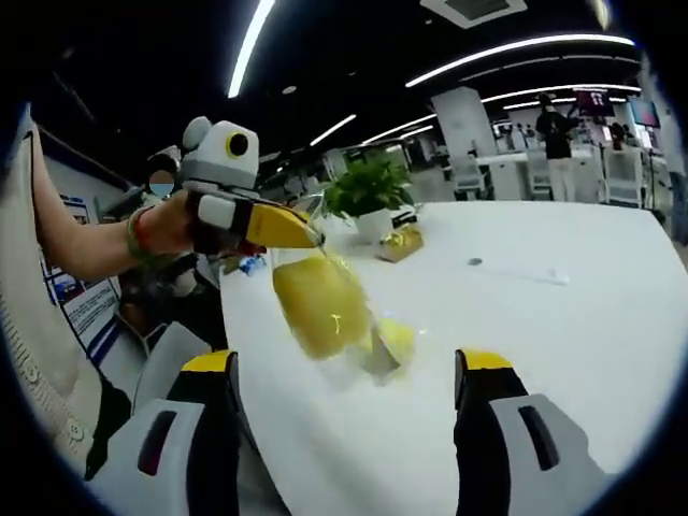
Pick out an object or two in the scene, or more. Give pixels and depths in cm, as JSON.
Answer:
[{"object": "soft yellow silicone block", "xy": [319, 302], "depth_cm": 13.4}]

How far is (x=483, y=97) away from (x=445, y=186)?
276.9 cm

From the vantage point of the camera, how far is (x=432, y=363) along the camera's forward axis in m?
0.296

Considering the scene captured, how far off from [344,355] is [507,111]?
6.377 metres

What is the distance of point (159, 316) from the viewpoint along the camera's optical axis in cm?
133.5

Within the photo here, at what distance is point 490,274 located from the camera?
1.435ft

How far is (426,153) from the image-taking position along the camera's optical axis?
15.934 ft

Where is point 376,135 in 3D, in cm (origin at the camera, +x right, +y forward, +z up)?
(75.2, 491.9, 284.8)

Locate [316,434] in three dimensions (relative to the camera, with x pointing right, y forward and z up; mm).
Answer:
(-40, 236, -247)

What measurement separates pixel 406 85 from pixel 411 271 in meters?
4.441

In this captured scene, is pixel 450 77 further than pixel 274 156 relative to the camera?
No

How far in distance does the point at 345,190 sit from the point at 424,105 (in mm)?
5346

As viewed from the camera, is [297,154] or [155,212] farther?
[297,154]

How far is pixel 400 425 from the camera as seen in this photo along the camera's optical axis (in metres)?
0.220

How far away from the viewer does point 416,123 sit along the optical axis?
15.288 feet

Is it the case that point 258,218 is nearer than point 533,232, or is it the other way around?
point 258,218

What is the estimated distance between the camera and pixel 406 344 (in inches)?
12.63

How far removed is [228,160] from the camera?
0.181 meters
